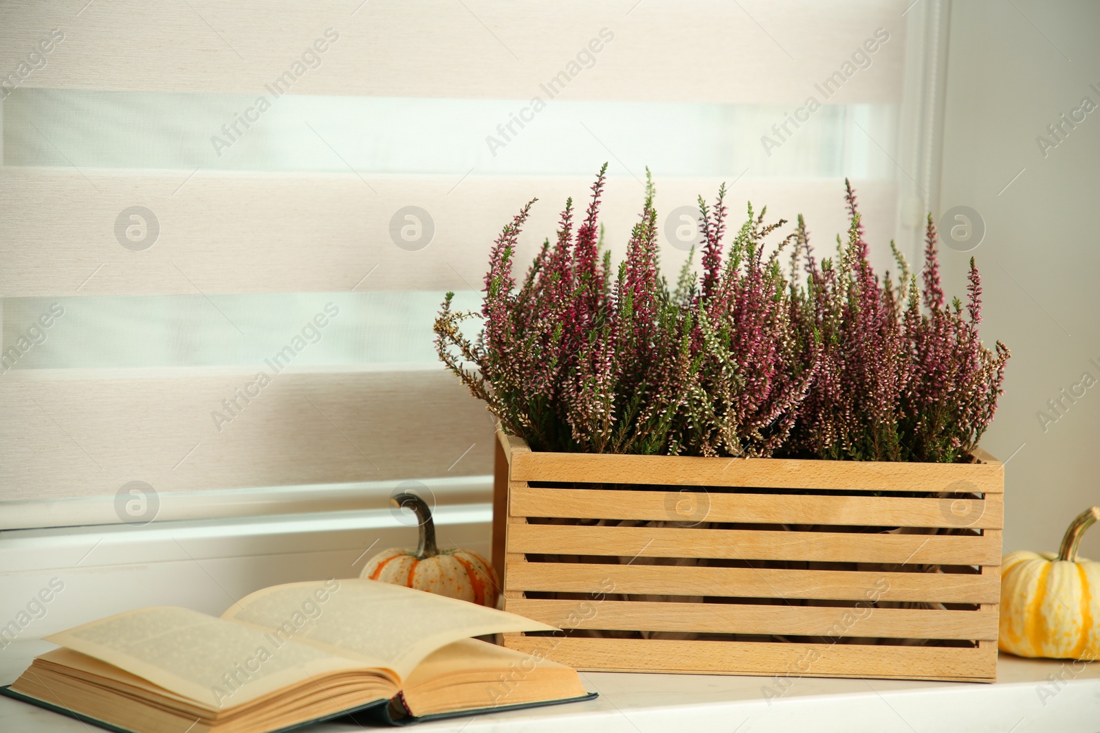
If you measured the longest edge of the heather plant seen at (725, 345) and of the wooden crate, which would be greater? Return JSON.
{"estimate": "heather plant"}

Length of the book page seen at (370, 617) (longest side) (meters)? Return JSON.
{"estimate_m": 0.191}

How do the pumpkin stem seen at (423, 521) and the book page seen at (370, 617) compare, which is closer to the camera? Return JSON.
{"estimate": "book page"}

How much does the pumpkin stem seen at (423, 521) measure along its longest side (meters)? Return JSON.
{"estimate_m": 0.048}

